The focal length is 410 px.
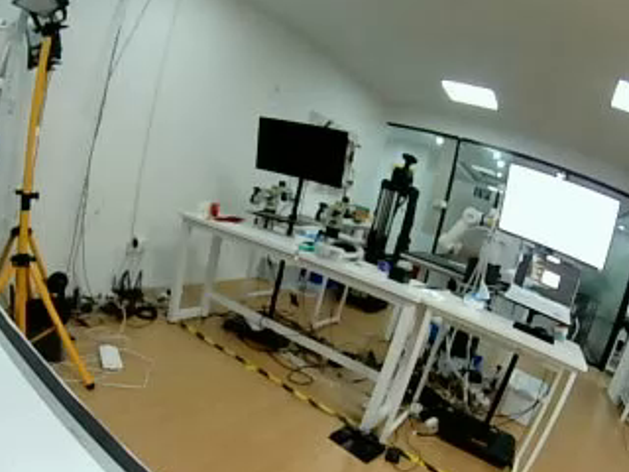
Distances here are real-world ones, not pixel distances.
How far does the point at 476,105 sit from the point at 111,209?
14.130 ft

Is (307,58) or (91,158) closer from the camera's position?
(91,158)

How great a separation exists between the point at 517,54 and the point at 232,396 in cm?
349.9

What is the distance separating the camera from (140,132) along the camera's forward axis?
2727 millimetres

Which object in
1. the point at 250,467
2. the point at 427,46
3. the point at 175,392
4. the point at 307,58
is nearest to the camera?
the point at 250,467

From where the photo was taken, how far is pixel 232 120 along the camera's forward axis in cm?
349.3

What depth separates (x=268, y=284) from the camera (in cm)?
403.0

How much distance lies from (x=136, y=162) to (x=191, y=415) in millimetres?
1874

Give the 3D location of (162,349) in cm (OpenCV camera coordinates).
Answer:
(-88.2, 64.5, 222.5)

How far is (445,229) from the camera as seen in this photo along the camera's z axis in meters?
5.746

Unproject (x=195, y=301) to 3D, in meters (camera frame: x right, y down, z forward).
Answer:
(-0.905, 0.493, 3.039)

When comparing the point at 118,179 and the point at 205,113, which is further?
the point at 205,113

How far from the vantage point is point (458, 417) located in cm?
213.9

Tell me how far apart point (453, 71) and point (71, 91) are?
3.594m

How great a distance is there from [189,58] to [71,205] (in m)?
1.468

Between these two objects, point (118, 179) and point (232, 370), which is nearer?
point (232, 370)

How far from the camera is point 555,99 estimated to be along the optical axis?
3.620 metres

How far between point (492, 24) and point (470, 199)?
121.24 inches

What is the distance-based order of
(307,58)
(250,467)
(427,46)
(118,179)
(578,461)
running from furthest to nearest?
1. (307,58)
2. (427,46)
3. (118,179)
4. (578,461)
5. (250,467)

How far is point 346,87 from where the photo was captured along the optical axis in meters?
4.986

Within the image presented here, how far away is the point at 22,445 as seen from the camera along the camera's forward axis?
1.028 feet

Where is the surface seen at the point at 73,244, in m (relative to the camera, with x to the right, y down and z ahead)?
(-1.578, 0.005, 2.420)

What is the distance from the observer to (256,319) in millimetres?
2657
